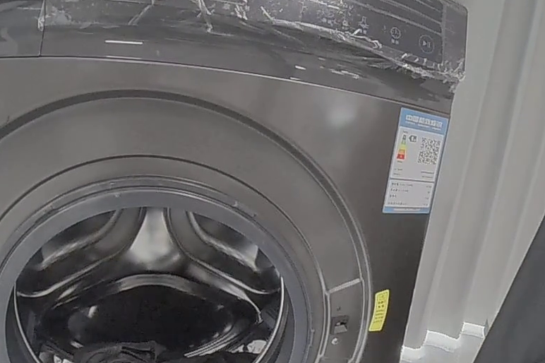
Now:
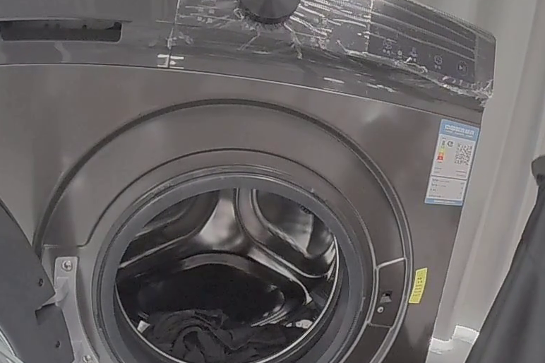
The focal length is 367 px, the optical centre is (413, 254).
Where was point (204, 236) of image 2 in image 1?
[135, 254]
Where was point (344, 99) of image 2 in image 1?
[277, 86]
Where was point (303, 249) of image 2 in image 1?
[251, 263]
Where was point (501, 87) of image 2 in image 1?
[471, 77]
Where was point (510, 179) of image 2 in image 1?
[479, 183]
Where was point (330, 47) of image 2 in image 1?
[250, 16]
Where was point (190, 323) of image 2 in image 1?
[118, 360]
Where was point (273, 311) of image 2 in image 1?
[222, 333]
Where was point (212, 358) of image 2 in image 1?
out of view
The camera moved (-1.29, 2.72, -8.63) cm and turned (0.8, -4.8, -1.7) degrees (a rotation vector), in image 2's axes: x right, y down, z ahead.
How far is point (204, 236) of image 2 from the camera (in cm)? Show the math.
Same point in image 1: (135, 254)
Lens distortion: too large to triangulate
Estimated depth ≈ 60.6 cm
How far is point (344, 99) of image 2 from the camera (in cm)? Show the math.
Same point in image 1: (277, 86)
Lens distortion: too large to triangulate
Estimated depth ≈ 36.5 cm
